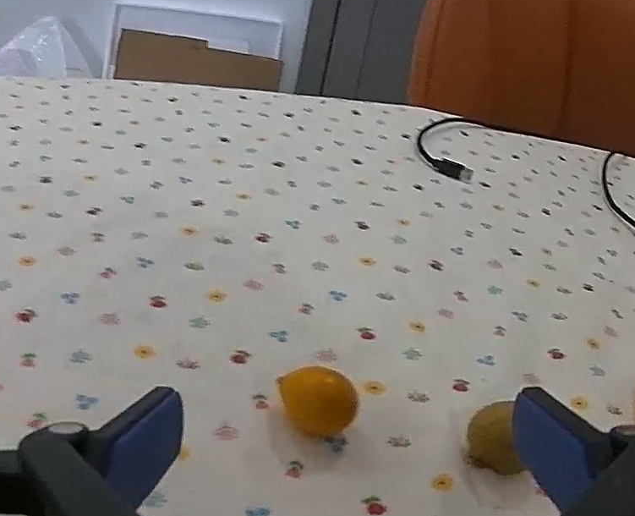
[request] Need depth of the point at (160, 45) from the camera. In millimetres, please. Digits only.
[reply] 1499
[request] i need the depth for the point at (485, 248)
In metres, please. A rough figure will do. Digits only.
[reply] 0.33
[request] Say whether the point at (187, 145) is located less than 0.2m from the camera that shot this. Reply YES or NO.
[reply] NO
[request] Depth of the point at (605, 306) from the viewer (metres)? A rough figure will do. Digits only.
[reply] 0.30
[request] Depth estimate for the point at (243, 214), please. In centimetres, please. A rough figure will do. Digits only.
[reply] 32
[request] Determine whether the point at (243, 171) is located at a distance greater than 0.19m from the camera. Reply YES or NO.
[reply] YES
